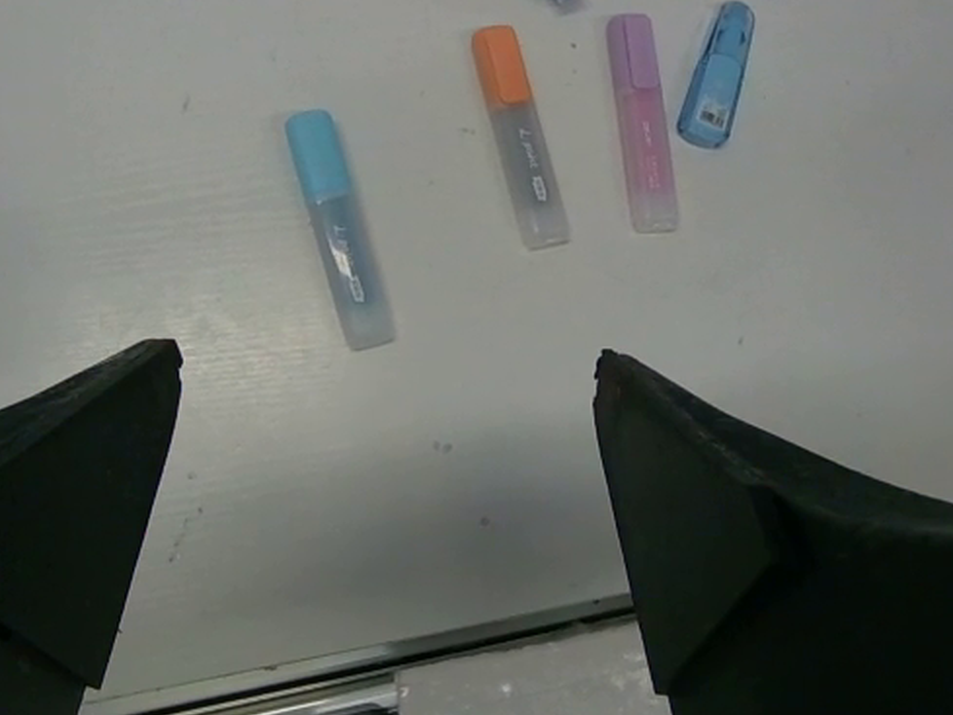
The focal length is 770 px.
The longest measurement of the blue marker at (316, 145) is around 11.8 cm.
The blue marker at (316, 145) is approximately 2.4 cm in width.
The blue marker at (316, 145) appears at a camera distance of 37.0 cm.
